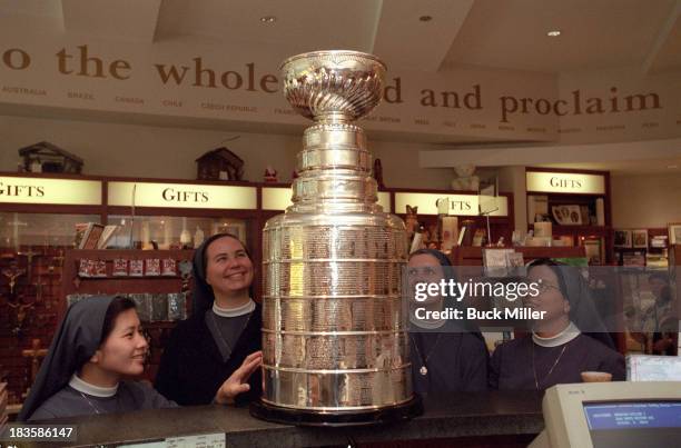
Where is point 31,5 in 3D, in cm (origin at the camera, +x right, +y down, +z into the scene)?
(-253, -180, 542)

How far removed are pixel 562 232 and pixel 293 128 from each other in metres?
3.37

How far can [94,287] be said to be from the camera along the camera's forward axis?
12.6 feet

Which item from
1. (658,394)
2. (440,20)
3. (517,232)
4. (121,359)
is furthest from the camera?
(440,20)

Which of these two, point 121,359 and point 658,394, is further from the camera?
point 121,359

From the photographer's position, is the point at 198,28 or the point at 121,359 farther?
the point at 198,28

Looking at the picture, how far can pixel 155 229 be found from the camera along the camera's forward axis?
6.18 meters

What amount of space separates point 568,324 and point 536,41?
4950mm

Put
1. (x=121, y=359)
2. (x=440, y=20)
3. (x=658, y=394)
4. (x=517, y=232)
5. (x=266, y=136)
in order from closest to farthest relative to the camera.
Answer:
(x=658, y=394), (x=121, y=359), (x=517, y=232), (x=440, y=20), (x=266, y=136)

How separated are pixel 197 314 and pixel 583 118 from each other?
6066mm

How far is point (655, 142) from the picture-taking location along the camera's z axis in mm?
6996

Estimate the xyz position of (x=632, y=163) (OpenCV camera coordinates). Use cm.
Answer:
(325, -67, 735)

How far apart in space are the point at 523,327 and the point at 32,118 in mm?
5246

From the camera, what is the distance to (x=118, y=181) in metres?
5.99

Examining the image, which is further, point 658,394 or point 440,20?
point 440,20

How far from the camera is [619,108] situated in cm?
734

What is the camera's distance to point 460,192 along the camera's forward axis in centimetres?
724

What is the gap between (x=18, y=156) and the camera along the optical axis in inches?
233

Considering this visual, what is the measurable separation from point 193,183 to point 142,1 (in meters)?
1.70

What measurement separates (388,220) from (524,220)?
256 inches

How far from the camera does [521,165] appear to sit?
721cm

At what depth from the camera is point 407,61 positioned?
6.68m

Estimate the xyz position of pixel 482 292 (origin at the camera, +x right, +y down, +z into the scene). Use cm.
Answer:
(38, 19, 178)
